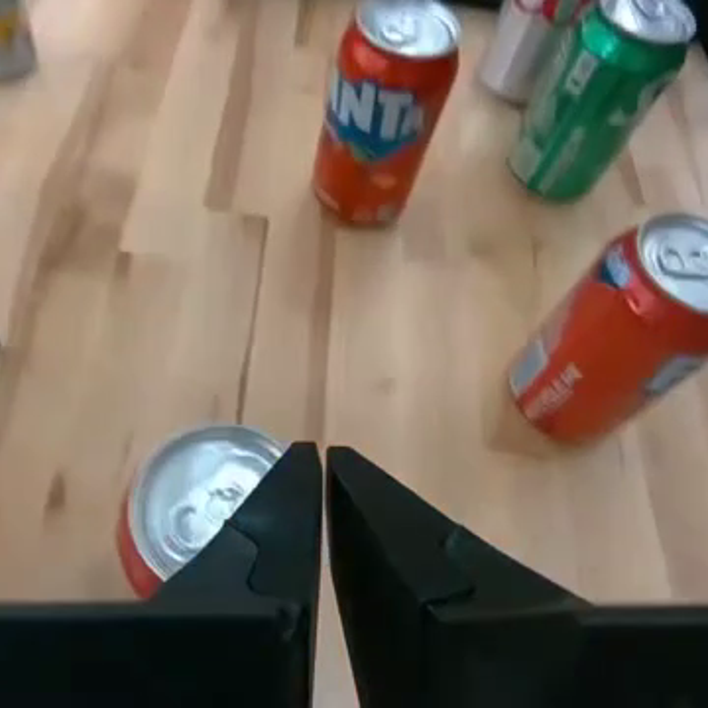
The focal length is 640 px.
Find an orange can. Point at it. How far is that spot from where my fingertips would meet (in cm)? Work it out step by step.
Where the fingertips would meet: pixel (324, 471), depth: about 11.0 cm
Orange can: pixel (659, 307), depth: about 25.4 cm
Forward = object depth - fingertip depth = 25.4 - 11.0 = 14.4 cm
Right of the fingertips: about 14.8 cm
Down from the fingertips: about -4.0 cm
Distance = sqrt(forward^2 + right^2 + down^2) = sqrt(14.4^2 + 14.8^2 + (-4.0)^2) = 21.0 cm
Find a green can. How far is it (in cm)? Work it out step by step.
Position in the image: (616, 61)
Edges: (552, 57), (639, 121)
Span in the image = sqrt((639 - 552)^2 + (121 - 57)^2) = 108 px
Actual span: about 6.5 cm
Depth = focal length * actual span / span in the image = 640 * 6.5 / 108 = 38.5 cm
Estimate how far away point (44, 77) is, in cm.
45.6
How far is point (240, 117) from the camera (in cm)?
45.5
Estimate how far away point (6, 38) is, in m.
0.427
